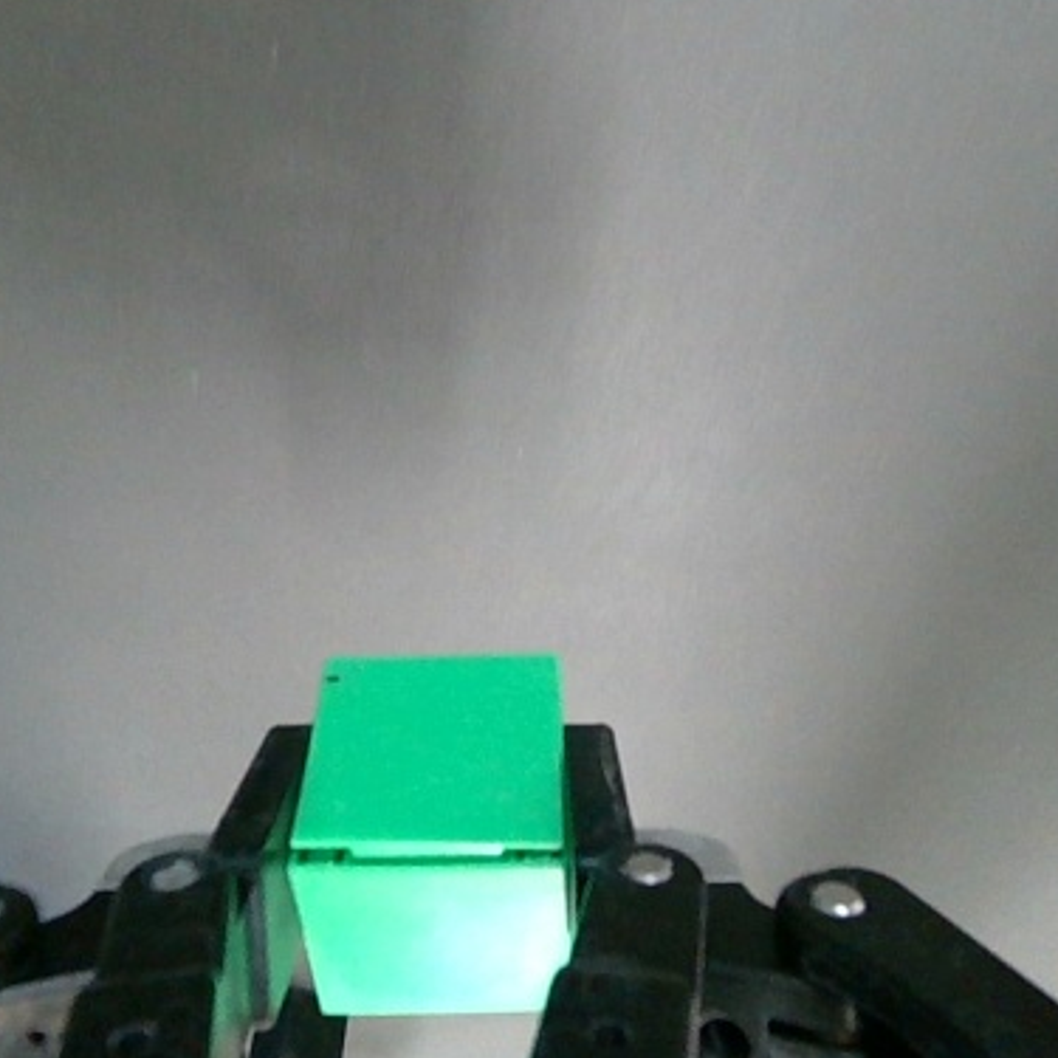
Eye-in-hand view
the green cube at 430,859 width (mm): 33
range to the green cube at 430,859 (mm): 132
